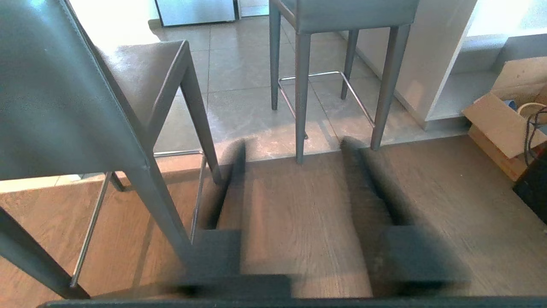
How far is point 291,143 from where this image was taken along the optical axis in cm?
124.1

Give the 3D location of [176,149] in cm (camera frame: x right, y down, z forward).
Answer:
(-44.4, -3.6, 122.7)

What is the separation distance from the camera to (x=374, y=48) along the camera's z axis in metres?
1.55

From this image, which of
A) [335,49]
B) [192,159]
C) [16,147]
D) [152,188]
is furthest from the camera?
[335,49]

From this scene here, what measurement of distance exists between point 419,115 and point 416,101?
6.8cm

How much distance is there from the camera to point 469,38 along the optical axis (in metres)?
0.93

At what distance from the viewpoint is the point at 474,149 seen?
1.18 meters

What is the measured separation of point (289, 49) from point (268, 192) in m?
1.25

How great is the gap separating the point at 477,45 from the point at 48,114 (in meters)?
1.68

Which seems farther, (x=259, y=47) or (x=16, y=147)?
(x=259, y=47)

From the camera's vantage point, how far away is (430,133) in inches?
49.59

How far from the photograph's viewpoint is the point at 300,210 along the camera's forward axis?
3.232ft

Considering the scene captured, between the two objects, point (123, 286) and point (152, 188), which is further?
point (123, 286)

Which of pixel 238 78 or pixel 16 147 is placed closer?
pixel 16 147

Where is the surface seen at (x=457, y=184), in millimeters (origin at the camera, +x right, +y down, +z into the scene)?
(704, 102, 1051)

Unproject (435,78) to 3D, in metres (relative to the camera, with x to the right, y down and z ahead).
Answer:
(0.630, -0.314, 1.070)

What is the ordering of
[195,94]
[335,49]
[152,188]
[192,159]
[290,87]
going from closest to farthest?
[152,188] → [195,94] → [192,159] → [290,87] → [335,49]

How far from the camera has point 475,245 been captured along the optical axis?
0.87 meters

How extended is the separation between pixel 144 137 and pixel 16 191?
1.05m

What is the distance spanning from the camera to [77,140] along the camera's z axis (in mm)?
363

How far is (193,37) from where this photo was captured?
82.78 inches

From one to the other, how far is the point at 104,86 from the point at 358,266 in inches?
31.81

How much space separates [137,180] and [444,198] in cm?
102.0
